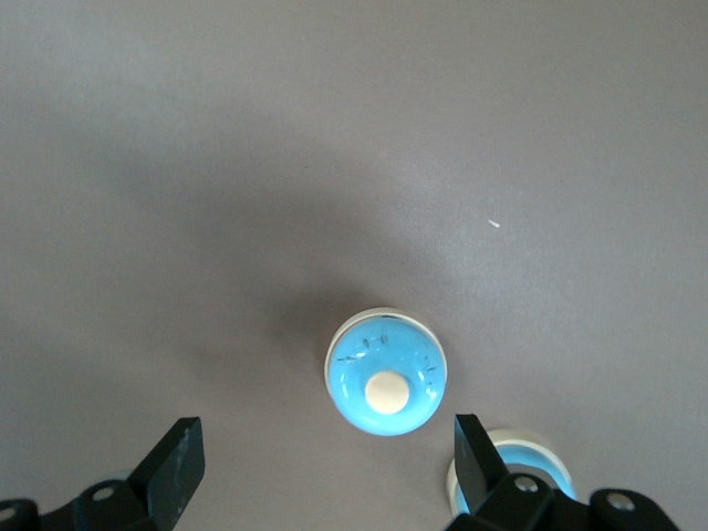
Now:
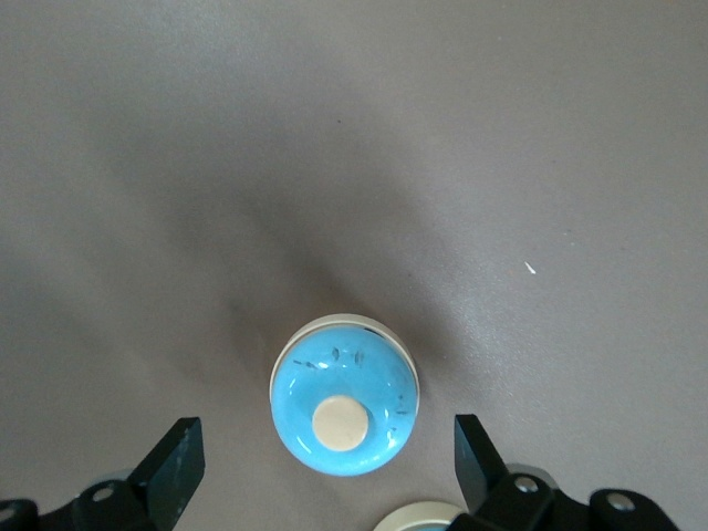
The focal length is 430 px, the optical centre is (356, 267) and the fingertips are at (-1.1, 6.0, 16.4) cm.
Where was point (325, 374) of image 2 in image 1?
[364, 361]
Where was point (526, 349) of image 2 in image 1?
[515, 287]
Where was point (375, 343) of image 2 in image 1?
[393, 325]
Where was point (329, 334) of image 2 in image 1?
[357, 330]
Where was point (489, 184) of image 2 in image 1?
[438, 170]
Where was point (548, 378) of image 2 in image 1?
[542, 305]
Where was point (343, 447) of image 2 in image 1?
[395, 409]
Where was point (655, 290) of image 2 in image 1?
[599, 204]
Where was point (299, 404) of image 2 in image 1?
[352, 388]
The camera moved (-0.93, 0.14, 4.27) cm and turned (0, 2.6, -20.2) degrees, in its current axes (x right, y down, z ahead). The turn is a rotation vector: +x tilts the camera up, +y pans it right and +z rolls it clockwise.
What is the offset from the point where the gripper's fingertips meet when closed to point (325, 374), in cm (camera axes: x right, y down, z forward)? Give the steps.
In image 1: (364, 361)
Lens distortion: small
Corrected for the turn = (364, 361) rotated by (0, -2.6, 20.2) degrees = (312, 355)
Disparity in y = 355 - 374 = -19 px
Pixels from centre = 355 - 267 = 88 px
Depth = (focal length × move down - pixels from centre × move ahead) / disparity = (430 × 0.14 - 88 × 4.27) / (-19) = (60.2 - 375.76) / (-19) = -315.56 / (-19) = 16.6 cm
Right of the camera = (x - centre x) × depth / focal length = (325 - 356) × 16.6 / 430 = -1.2 cm
Down from the camera = (y - centre y) × depth / focal length = (374 - 267) × 16.6 / 430 = 4.1 cm
Offset = (right, down, depth) - fingertips = (-1.2, 4.1, 16.6) - (-1.1, 6.0, 16.4) = (-0.1, -1.9, 0.2) cm
If I closed now, would that point be between the fingertips? maybe
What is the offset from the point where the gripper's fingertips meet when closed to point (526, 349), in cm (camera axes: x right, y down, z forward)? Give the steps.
In image 1: (515, 287)
Lens distortion: small
Corrected for the turn = (515, 287) rotated by (0, -2.6, 20.2) degrees = (477, 336)
Disparity in x = 477 - 526 = -49 px
Pixels from centre = 477 - 356 = 121 px
Depth = (focal length × move right - pixels from centre × move ahead) / disparity = (430 × (-0.93) - 121 × 4.27) / (-49) = (-399.9 - 516.67) / (-49) = -916.57 / (-49) = 18.7 cm
Right of the camera = (x - centre x) × depth / focal length = (526 - 356) × 18.7 / 430 = 7.4 cm
Down from the camera = (y - centre y) × depth / focal length = (349 - 267) × 18.7 / 430 = 3.6 cm
Offset = (right, down, depth) - fingertips = (7.4, 3.6, 18.7) - (-1.1, 6.0, 16.4) = (8.5, -2.4, 2.3) cm
If I closed now, would that point be between the fingertips? no
